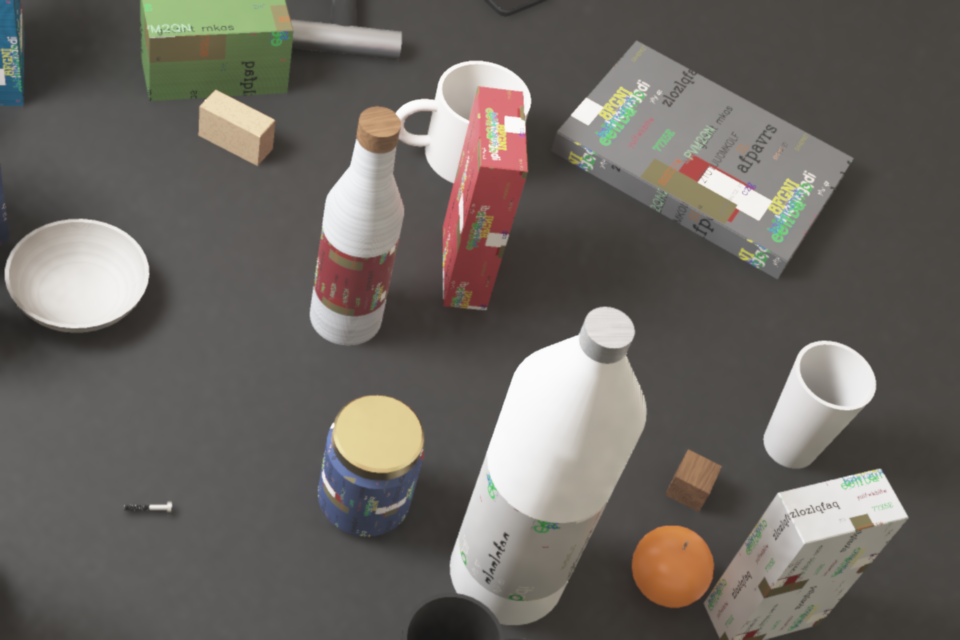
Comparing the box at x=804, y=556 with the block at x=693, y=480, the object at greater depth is the block.
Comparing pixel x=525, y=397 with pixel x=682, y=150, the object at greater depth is pixel x=682, y=150.
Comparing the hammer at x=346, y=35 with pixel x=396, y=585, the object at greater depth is the hammer at x=346, y=35.
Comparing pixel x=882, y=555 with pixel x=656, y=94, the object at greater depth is pixel x=656, y=94.
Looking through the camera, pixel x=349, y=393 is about 116.7 cm away.
